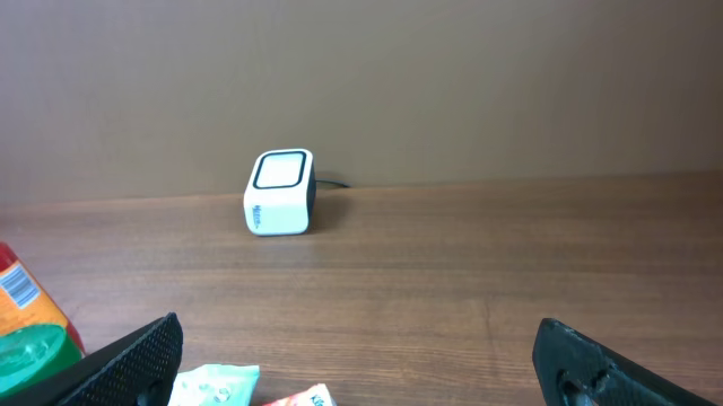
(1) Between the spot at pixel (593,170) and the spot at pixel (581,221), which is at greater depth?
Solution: the spot at pixel (593,170)
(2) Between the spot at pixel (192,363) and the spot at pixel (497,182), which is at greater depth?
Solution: the spot at pixel (497,182)
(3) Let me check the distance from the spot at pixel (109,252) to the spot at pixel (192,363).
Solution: 300 millimetres
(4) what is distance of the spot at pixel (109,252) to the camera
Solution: 526 millimetres
